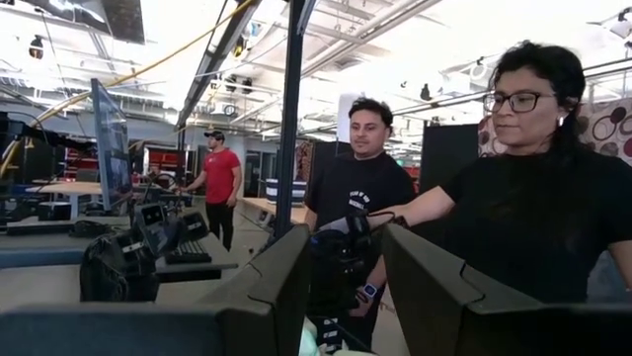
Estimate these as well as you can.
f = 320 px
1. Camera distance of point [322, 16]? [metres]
3.359 metres from the camera.
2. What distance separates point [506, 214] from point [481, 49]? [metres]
My estimate is 3.746 metres.
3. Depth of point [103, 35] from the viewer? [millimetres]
Somewhere near 3757 millimetres.
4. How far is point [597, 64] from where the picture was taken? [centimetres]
Somewhere near 303.1 centimetres.
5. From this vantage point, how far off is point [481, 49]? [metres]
3.764 metres or so.
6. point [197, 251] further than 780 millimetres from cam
yes
